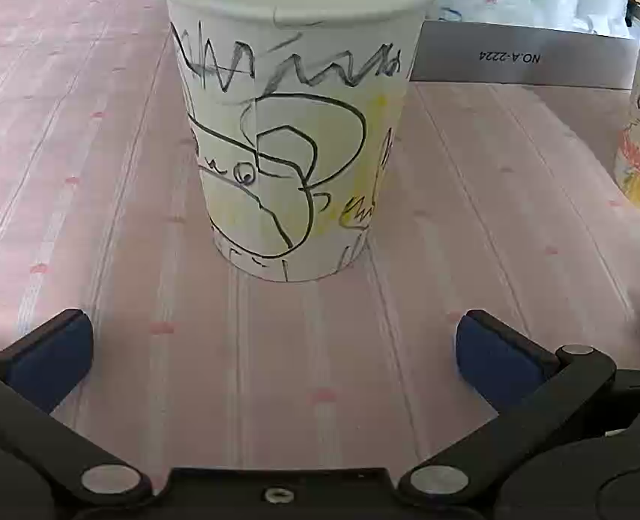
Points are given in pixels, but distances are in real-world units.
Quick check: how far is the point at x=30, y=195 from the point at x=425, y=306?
15.0cm

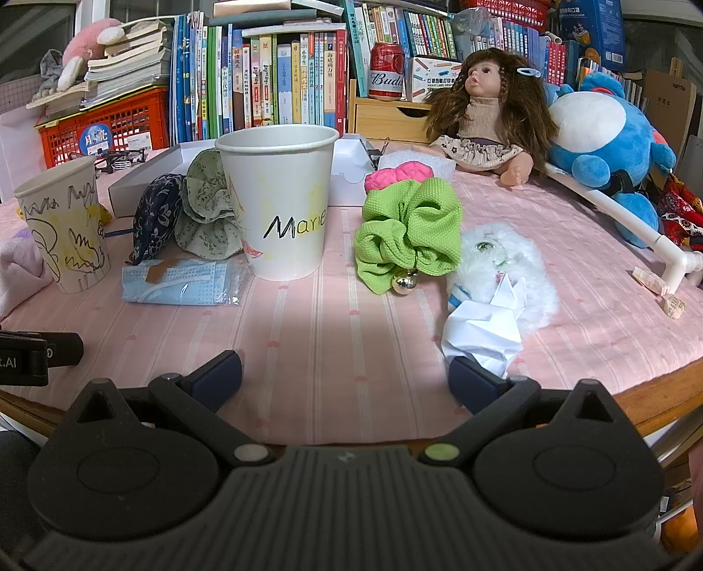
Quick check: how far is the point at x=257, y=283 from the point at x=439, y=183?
12.8cm

